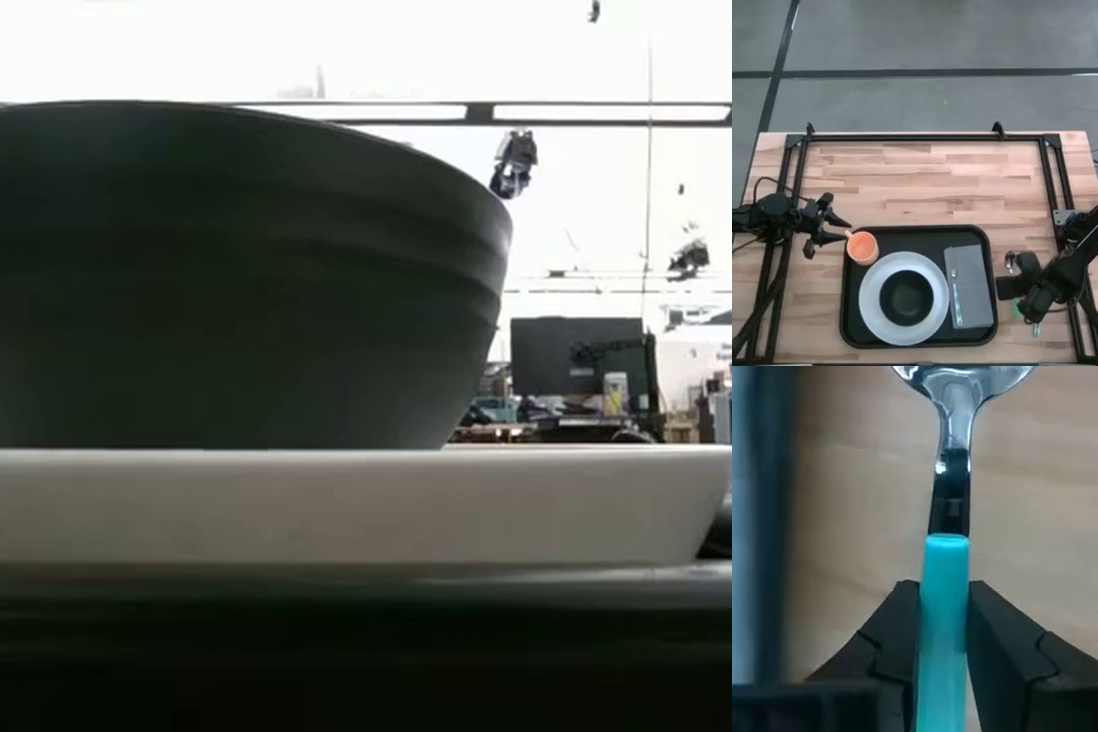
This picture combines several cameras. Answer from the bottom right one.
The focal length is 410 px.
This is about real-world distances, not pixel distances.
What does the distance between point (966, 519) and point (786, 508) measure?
59 millimetres

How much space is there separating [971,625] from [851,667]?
0.123 ft

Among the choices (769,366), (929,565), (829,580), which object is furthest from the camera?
(829,580)

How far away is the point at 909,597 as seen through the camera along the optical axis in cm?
9.3

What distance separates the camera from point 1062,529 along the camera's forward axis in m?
0.125

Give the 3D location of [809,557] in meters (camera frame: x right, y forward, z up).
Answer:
(-0.039, 0.150, -0.003)

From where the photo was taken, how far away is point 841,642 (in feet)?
0.518

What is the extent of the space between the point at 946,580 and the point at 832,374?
0.259ft

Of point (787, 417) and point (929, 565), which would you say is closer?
point (929, 565)

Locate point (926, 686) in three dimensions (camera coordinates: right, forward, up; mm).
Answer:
(3, 95, -32)

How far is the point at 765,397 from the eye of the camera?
0.122 meters

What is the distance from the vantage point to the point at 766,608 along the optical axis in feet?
0.455

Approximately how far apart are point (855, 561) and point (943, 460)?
0.060 m

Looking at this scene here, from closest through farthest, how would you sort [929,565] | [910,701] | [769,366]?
[910,701] → [929,565] → [769,366]

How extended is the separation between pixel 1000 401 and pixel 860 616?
8.9 centimetres

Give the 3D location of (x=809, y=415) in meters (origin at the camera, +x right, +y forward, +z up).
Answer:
(-0.035, 0.133, 0.045)

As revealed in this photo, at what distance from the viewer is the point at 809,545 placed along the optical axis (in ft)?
0.486

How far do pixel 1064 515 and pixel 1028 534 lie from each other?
0.012 m

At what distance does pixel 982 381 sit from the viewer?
9.5cm

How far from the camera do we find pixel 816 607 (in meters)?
0.156

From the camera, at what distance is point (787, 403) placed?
4.65 inches

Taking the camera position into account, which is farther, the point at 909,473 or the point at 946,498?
the point at 909,473
